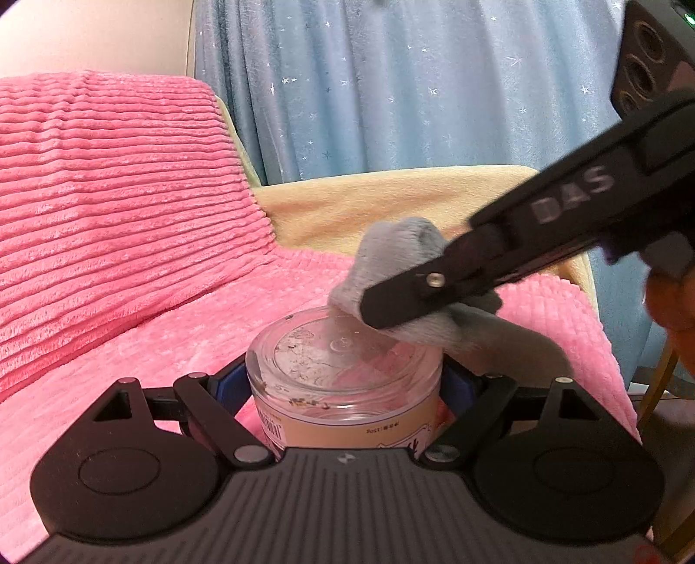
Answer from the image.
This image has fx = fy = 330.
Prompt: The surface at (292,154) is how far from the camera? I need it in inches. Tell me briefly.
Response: The distance from the camera to the surface at (292,154) is 28.3 inches.

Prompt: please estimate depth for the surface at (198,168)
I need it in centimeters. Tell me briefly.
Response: The z-distance from the camera to the surface at (198,168) is 50.1 centimeters.

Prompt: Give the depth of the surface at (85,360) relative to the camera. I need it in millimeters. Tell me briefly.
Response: Seen from the camera, the surface at (85,360) lies at a depth of 280 millimeters.

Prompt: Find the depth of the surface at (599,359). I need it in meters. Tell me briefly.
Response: The camera sees the surface at (599,359) at a depth of 0.218 meters.

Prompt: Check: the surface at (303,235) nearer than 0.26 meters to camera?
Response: no

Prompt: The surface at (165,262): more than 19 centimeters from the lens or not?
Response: yes

